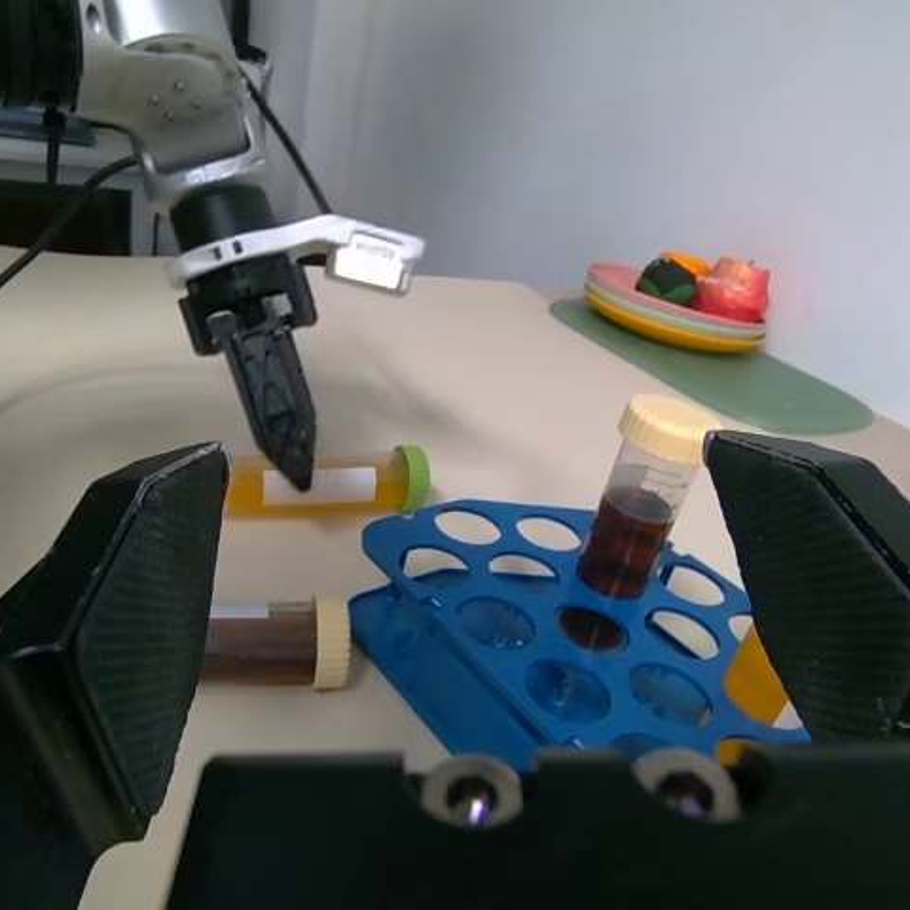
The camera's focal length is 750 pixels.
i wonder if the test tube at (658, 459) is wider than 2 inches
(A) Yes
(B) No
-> (B)
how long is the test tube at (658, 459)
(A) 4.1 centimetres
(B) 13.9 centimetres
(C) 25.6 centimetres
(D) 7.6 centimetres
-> (D)
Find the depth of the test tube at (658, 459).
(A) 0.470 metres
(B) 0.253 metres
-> (B)
